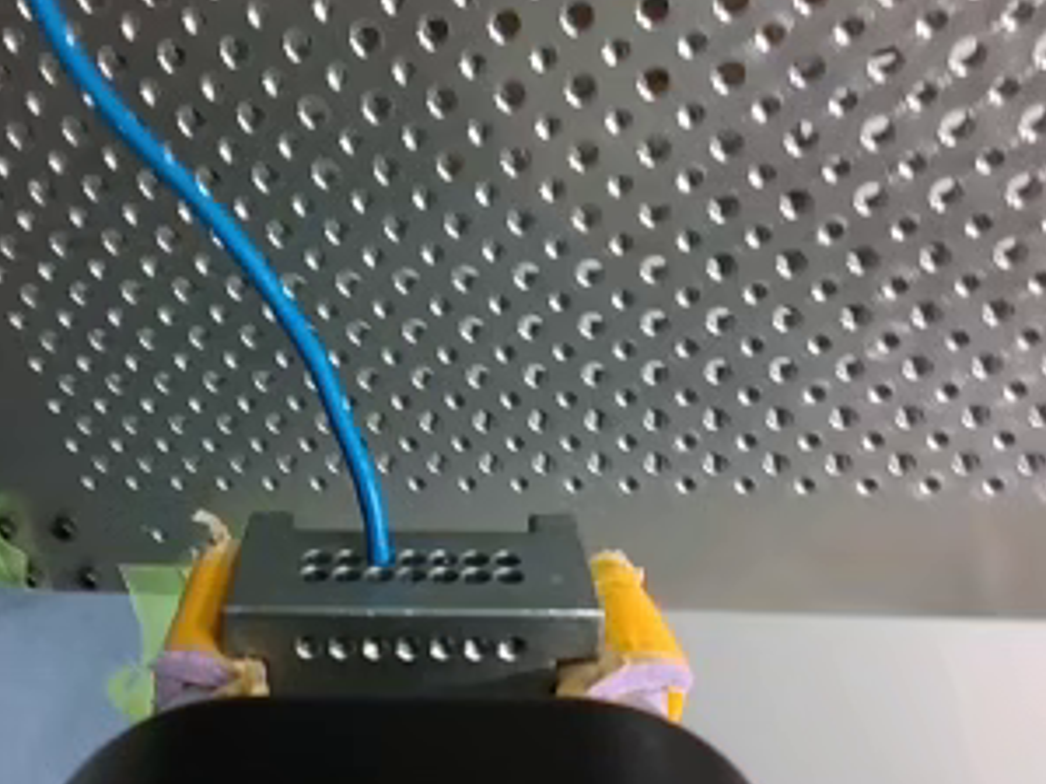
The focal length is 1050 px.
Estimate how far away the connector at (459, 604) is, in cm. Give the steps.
True size ≈ 3.9 cm
Opposite edges: (229, 601), (596, 606)
Apparent size = √((596 - 229)² + (606 - 601)²) = 367 px
Depth = focal length · true size / apparent size = 1050 · 3.9 / 367 = 11.2 cm
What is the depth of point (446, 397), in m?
0.379
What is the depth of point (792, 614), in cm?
41.4
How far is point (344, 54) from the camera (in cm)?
30.8
